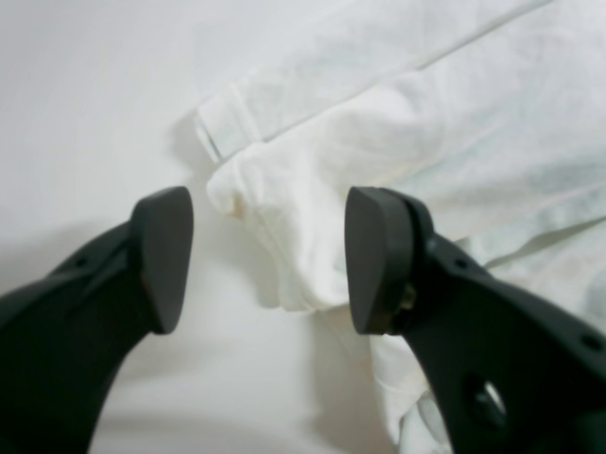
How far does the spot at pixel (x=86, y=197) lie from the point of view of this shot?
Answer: 20.3 cm
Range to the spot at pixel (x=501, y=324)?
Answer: 6.4 cm
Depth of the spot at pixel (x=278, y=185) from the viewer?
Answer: 15.9 cm
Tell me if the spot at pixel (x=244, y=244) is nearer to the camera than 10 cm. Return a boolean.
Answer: false
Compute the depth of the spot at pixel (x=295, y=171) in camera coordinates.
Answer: 15.9 cm
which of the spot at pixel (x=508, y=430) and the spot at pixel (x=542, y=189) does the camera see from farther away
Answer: the spot at pixel (x=542, y=189)
